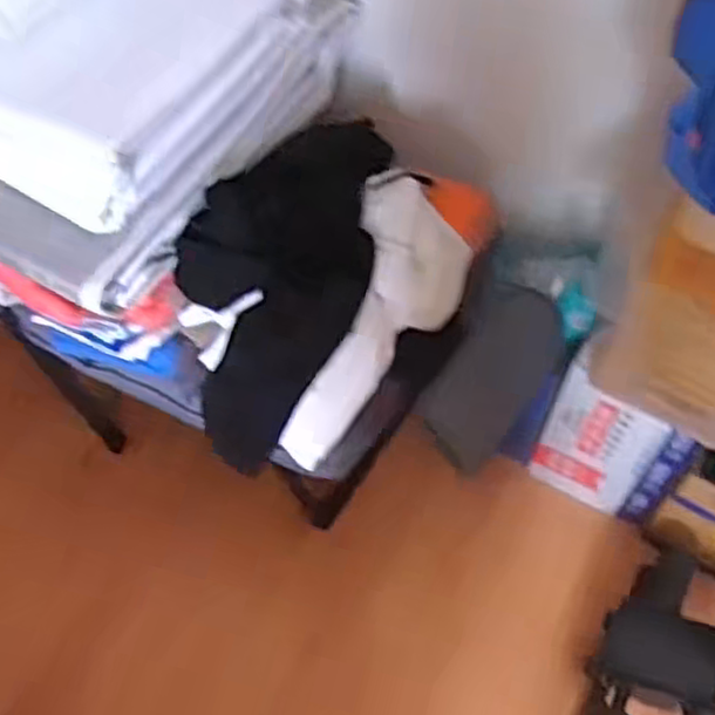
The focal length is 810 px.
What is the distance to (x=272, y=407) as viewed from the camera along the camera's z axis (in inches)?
43.41

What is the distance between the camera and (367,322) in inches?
42.29

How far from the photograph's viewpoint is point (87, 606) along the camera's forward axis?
141.5cm

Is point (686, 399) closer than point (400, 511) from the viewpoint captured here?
Yes

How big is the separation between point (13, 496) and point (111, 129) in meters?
0.76

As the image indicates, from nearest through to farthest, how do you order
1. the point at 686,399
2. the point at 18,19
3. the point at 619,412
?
the point at 18,19 → the point at 686,399 → the point at 619,412

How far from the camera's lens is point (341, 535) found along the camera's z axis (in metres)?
1.36

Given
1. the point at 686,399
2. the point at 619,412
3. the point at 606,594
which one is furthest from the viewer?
the point at 606,594

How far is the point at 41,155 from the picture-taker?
1072 millimetres

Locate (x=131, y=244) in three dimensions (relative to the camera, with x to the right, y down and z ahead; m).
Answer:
(-0.278, -0.137, 1.045)

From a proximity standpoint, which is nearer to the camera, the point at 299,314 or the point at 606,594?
the point at 299,314

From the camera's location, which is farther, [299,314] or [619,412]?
[619,412]

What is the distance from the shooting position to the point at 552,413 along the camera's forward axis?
52.78 inches

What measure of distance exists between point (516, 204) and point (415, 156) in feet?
0.56

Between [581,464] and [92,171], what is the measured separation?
0.90 m

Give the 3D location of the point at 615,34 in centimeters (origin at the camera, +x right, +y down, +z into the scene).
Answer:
(35.2, -43.5, 112.3)

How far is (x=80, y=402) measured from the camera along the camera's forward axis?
154.3cm

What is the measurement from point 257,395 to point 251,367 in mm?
39

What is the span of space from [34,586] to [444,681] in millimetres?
747

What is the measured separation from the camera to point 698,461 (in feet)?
4.00

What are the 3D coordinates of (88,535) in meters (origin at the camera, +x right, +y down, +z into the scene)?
(-0.485, 0.323, 1.480)

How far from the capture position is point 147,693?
1325mm

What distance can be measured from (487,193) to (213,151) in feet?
1.35
